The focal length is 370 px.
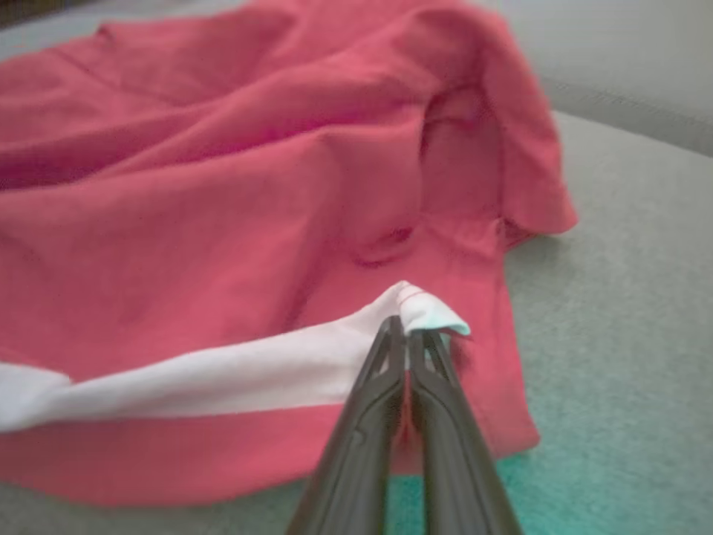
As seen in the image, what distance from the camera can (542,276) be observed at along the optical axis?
0.139m

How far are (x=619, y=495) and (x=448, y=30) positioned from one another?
14.7cm

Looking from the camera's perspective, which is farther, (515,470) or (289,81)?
(289,81)

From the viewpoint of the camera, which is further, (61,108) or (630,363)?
(61,108)

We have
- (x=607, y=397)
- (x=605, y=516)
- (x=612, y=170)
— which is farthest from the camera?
(x=612, y=170)

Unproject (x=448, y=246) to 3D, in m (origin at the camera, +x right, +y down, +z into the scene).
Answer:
(0.034, -0.008, 0.134)

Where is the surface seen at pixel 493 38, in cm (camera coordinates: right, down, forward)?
(4.3, -7.1, 11.4)

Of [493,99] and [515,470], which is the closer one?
[515,470]

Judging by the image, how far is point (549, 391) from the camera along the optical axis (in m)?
0.108

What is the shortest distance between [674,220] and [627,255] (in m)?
0.048

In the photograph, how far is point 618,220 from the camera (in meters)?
0.162

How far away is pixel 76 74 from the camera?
145 millimetres

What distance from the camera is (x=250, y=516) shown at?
9.1 centimetres

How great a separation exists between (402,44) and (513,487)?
0.446ft

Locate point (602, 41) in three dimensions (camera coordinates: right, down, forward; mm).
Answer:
(303, -281, 432)

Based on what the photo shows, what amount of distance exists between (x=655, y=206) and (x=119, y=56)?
0.242 meters

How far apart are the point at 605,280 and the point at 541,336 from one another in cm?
4.3

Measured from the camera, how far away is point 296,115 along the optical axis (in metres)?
0.118

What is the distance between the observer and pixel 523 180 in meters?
0.130

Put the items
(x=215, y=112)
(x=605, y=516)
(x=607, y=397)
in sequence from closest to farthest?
1. (x=605, y=516)
2. (x=607, y=397)
3. (x=215, y=112)

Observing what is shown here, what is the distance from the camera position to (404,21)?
11.8cm

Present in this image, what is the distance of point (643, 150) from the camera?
0.704 feet

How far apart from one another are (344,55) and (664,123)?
1.454 feet
